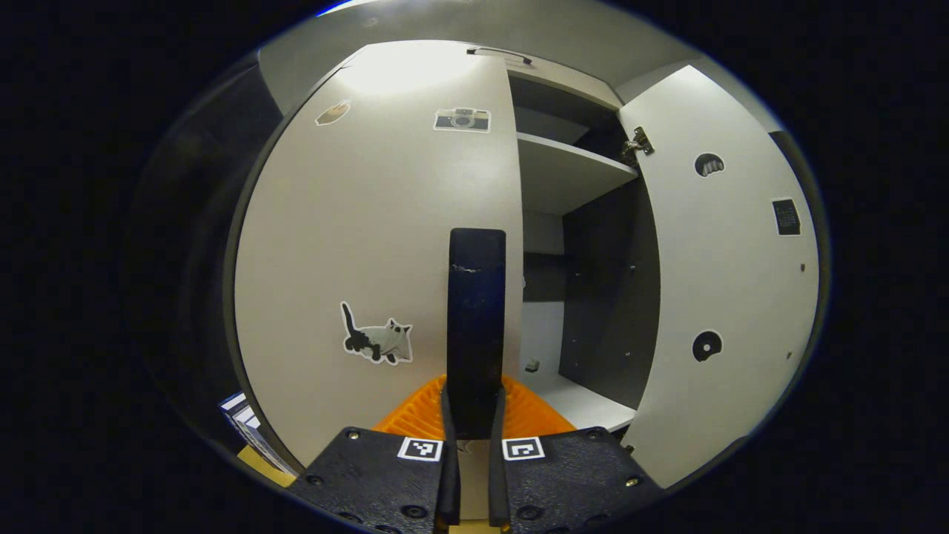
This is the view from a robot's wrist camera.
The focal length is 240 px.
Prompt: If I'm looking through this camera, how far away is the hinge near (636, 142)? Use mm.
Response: 251

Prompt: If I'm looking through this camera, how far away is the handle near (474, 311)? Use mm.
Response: 130

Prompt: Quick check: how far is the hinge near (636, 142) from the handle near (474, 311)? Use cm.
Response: 37.6

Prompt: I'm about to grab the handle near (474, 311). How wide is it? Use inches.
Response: 1.3

